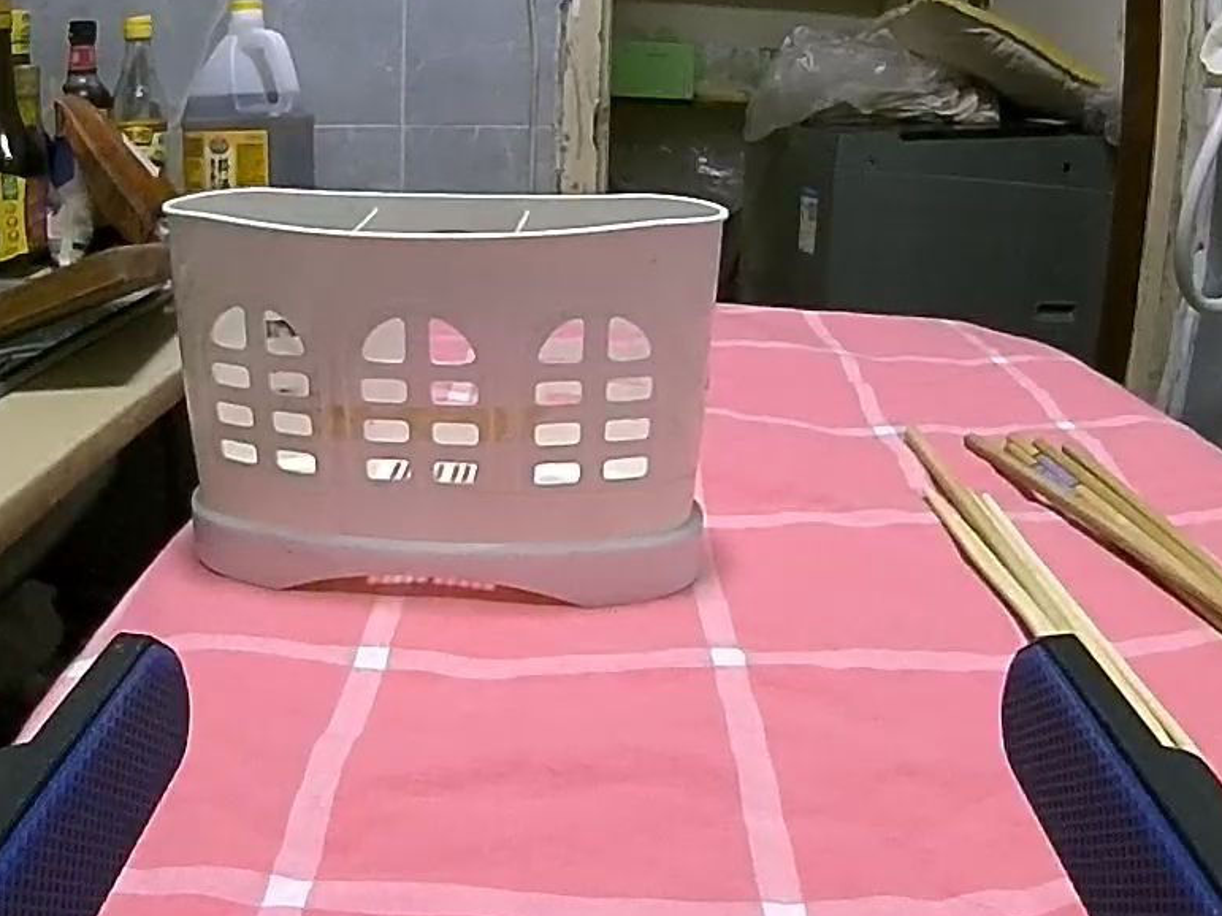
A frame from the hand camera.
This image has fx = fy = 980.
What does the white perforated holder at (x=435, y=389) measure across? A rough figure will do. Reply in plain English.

Around 7 in across.

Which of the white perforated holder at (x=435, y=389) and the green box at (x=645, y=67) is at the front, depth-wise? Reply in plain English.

The white perforated holder is in front.

